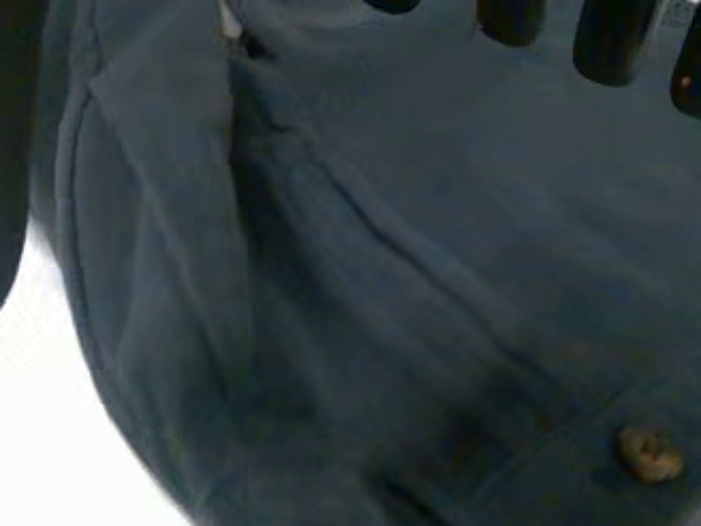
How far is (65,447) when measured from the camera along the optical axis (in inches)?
9.54

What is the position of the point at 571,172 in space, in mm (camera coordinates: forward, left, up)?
(354, -94, 38)

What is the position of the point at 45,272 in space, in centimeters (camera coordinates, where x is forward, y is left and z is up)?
(29.2, 10.4, -0.3)

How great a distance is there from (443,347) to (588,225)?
0.312 feet

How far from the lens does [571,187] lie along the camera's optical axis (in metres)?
0.34

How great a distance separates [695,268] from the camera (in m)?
0.30

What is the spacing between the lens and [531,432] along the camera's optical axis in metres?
0.24

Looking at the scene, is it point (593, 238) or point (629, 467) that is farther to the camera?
point (593, 238)

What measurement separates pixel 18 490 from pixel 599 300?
190 mm

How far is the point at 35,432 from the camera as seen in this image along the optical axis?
0.806 feet

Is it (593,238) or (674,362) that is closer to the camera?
(674,362)

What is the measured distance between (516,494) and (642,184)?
174 mm

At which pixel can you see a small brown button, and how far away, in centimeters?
[650, 454], 23.5 centimeters

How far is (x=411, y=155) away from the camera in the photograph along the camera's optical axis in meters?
0.35

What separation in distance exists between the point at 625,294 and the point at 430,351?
0.254 ft

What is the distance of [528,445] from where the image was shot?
242mm

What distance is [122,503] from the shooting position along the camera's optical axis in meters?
0.23
